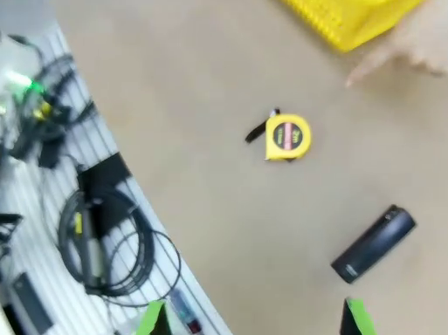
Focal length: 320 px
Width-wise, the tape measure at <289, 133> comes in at 5.8 cm.
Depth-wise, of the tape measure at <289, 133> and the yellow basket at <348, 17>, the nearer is the yellow basket.
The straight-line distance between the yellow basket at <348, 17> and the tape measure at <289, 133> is 16.6 cm.
